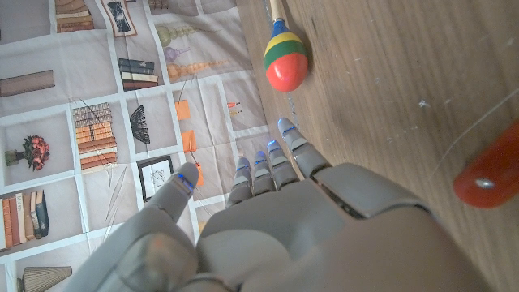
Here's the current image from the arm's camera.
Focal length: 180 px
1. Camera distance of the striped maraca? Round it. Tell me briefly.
The scene depth at the striped maraca is 0.22 metres.
